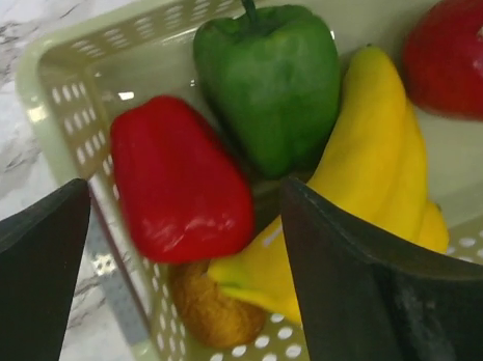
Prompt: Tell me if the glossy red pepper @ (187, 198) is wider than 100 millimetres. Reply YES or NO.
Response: NO

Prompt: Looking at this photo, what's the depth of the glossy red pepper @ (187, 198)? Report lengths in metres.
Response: 0.199 metres

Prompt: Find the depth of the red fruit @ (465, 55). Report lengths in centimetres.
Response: 20.6 centimetres

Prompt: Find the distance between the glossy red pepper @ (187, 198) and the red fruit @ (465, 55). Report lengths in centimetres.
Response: 15.9 centimetres

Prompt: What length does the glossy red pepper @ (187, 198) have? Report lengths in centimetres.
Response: 8.6 centimetres

